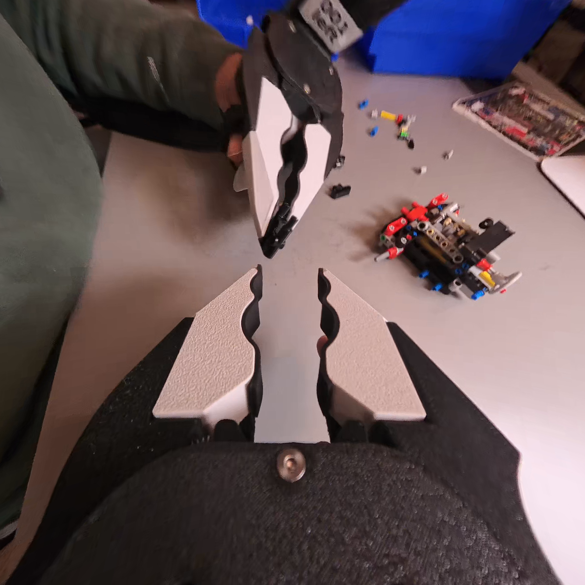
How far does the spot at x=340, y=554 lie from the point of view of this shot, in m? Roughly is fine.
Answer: Looks like 0.04 metres.
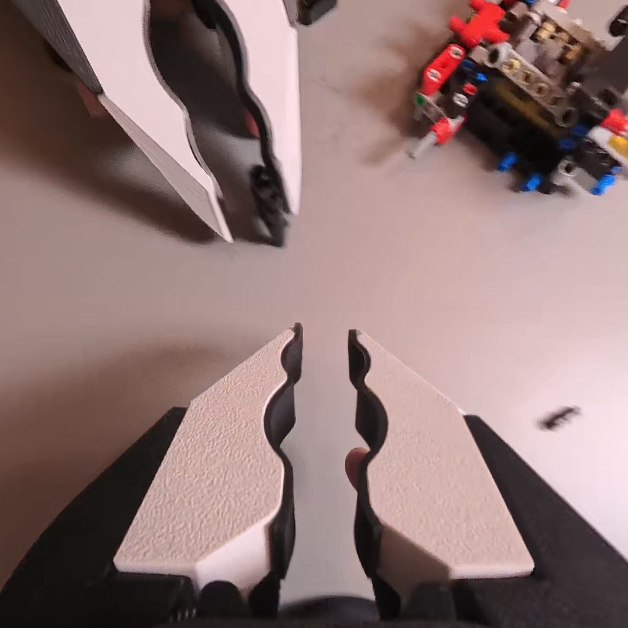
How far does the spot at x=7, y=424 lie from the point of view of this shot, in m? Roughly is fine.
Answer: Looks like 0.17 metres.
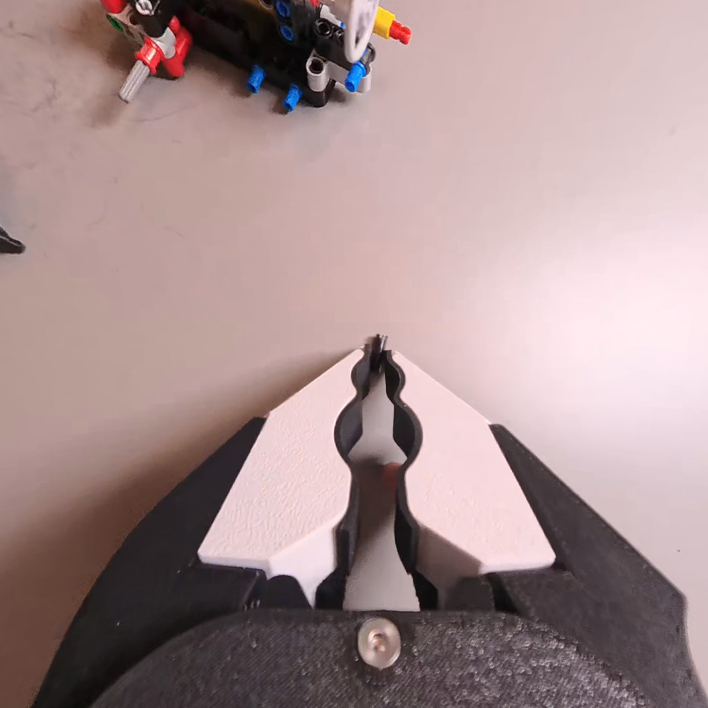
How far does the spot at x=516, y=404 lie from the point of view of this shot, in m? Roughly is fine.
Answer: Looks like 0.15 metres.
